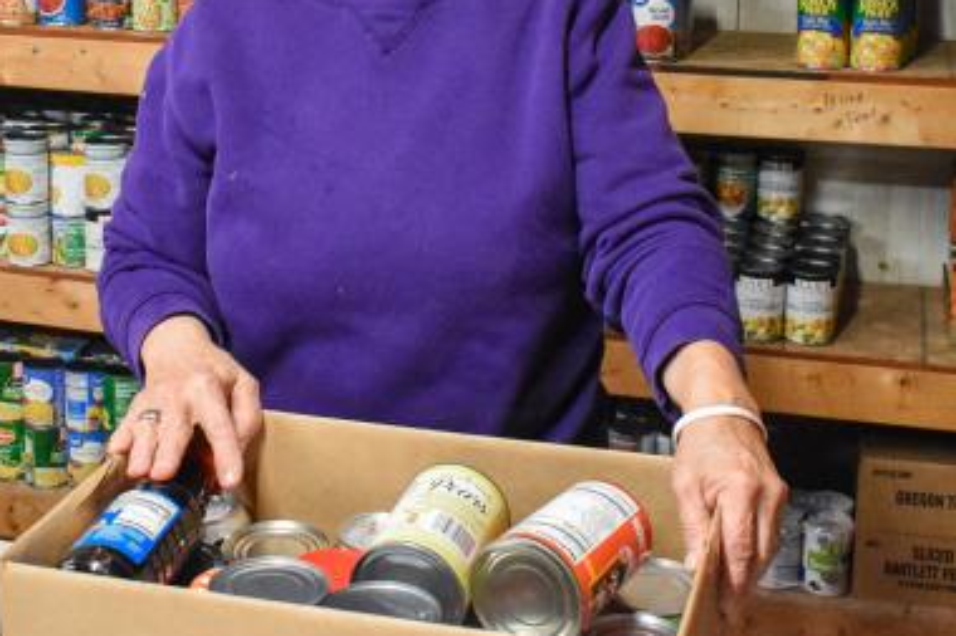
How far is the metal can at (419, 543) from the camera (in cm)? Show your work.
Opposite edges: (485, 475), (411, 619)
Real size ≈ 9.7 cm
Size in pixels = √((485 - 411)² + (619 - 475)²) = 162 px
Focal length ≈ 1640 px
Depth = focal length · real size / size in pixels = 1640 · 9.7 / 162 = 98.2 cm
